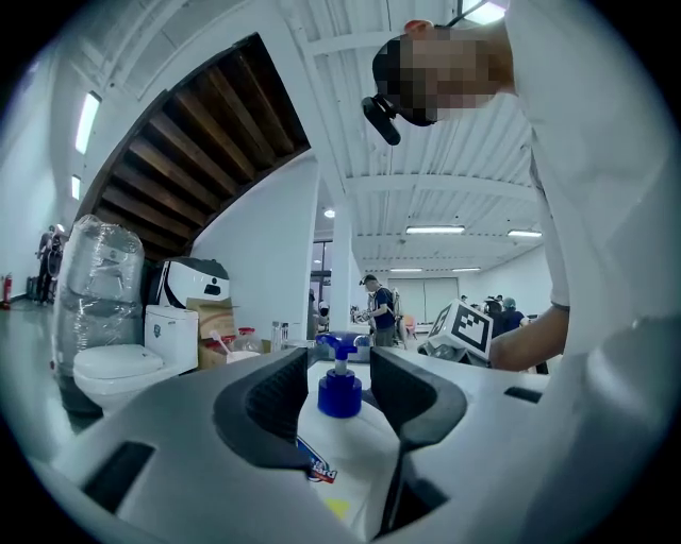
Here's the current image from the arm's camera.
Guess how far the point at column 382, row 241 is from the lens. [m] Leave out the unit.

4.01

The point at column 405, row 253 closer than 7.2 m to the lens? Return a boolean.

true

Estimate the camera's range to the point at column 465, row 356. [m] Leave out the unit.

0.14

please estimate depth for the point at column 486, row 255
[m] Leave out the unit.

3.88

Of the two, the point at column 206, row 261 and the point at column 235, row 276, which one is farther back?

point at column 235, row 276

